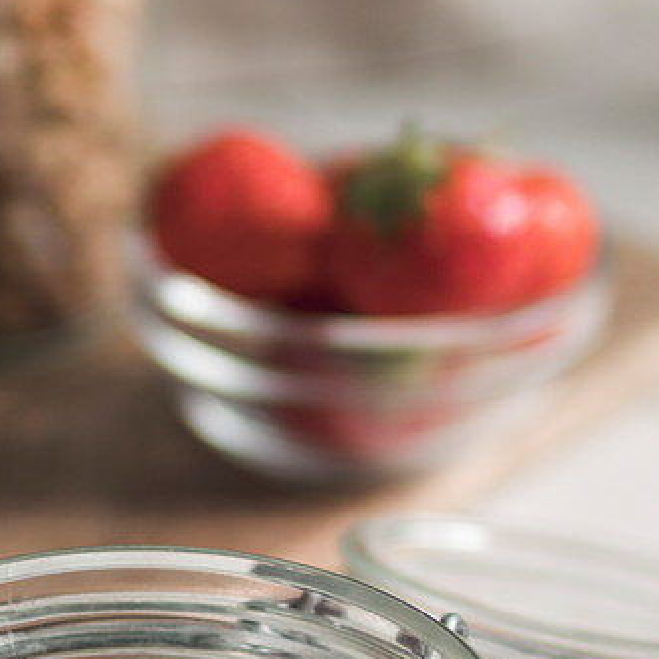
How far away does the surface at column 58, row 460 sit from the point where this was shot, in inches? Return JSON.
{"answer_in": 27.6}
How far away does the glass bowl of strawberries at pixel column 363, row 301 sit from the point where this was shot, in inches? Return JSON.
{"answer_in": 26.7}
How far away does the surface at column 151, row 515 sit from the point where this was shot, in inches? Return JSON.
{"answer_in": 26.8}
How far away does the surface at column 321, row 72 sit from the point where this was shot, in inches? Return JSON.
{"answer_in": 34.6}
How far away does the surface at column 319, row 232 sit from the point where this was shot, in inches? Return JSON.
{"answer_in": 26.9}
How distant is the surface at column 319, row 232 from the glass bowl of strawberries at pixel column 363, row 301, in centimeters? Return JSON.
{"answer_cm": 1.6}
